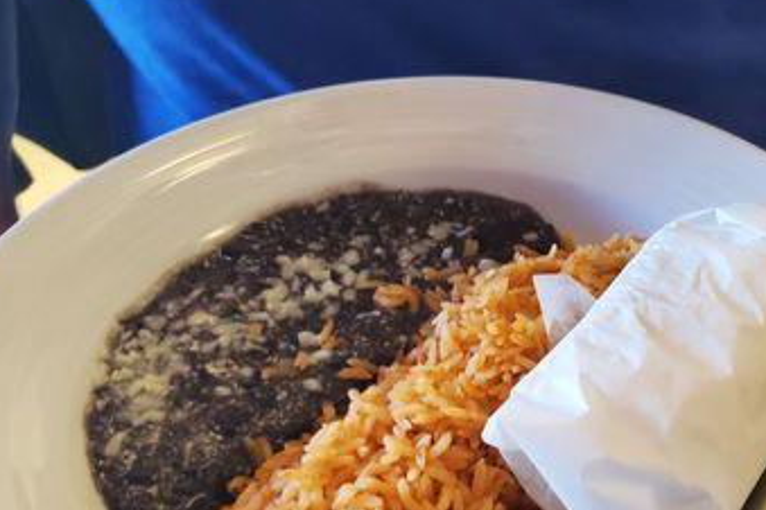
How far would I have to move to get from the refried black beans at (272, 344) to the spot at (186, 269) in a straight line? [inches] Approximately 1.8 inches
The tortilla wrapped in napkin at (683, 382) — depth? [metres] Approximately 0.430 metres
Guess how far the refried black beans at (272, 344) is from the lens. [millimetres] Approximately 507 millimetres
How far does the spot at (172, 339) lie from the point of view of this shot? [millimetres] Approximately 506 millimetres
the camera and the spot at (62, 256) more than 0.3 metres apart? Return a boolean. True
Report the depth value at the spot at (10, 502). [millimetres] Approximately 444 millimetres
